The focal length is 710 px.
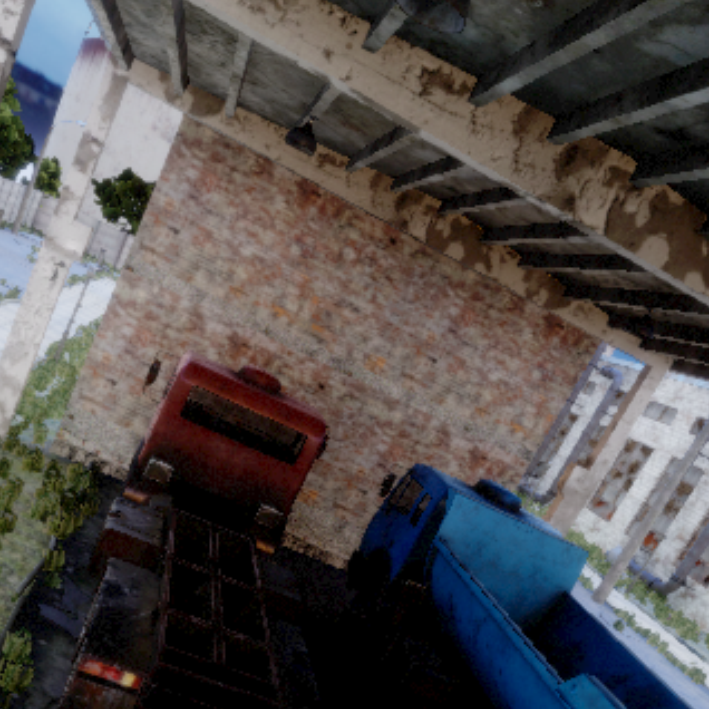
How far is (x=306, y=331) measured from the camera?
643 inches

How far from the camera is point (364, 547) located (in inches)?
561

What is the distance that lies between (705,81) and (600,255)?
721 centimetres

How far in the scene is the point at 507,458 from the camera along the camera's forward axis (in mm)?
17756

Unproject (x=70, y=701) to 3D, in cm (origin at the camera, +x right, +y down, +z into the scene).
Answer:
(-283, 344, 638)

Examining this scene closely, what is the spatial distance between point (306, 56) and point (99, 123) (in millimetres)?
7616

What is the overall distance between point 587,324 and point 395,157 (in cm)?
609

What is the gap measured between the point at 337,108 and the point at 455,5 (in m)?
7.16

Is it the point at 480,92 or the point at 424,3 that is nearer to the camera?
the point at 424,3

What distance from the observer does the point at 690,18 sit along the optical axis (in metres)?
5.96

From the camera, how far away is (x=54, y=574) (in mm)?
9948

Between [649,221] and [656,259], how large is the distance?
0.45 meters

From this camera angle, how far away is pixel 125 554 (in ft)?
31.6

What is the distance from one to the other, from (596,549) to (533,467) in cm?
1169

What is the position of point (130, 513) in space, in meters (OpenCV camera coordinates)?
(-3.42, 2.43, 10.34)

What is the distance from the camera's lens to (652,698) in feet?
31.7

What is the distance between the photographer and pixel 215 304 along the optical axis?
15.8 meters

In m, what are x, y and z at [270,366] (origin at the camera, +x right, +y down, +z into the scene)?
(-1.93, 0.37, 16.26)

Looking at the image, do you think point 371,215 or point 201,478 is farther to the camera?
point 371,215

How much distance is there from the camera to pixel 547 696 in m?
7.81

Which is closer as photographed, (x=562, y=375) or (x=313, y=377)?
(x=313, y=377)

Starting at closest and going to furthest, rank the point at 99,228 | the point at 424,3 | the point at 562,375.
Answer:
the point at 424,3, the point at 562,375, the point at 99,228

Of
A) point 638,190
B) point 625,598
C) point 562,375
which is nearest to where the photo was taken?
point 638,190
